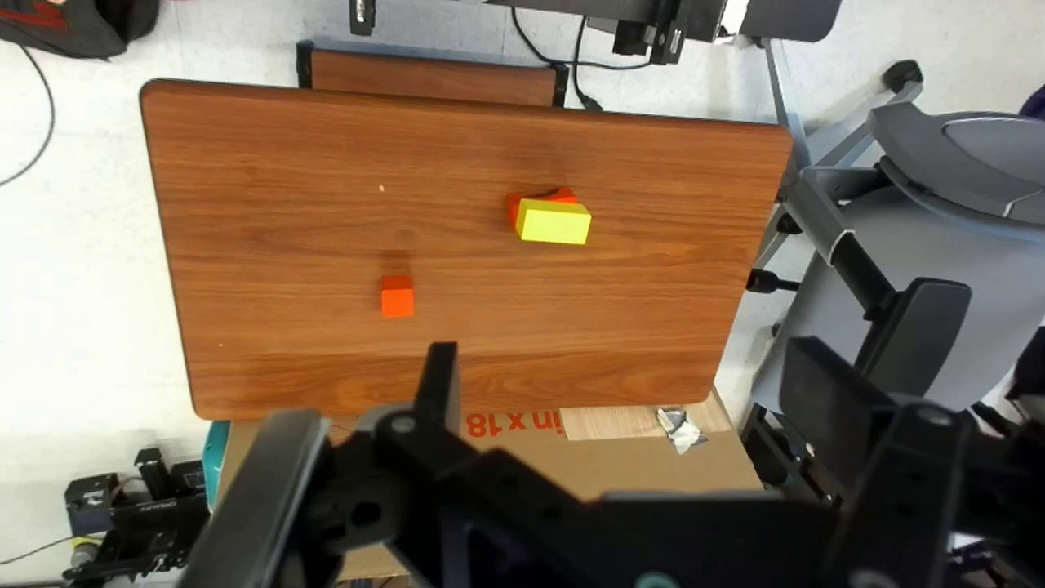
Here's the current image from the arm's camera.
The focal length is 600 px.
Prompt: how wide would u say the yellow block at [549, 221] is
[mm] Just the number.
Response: 37

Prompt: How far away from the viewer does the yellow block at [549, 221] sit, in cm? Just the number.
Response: 54.6

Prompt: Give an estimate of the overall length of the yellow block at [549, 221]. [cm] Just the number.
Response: 6.7

